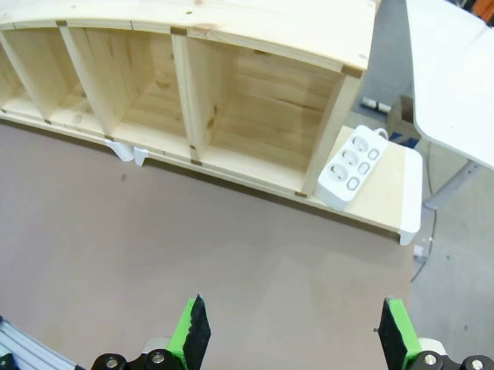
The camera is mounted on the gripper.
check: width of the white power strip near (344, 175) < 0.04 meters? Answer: Nope.
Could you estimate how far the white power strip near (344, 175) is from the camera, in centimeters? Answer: About 54.3 centimeters.
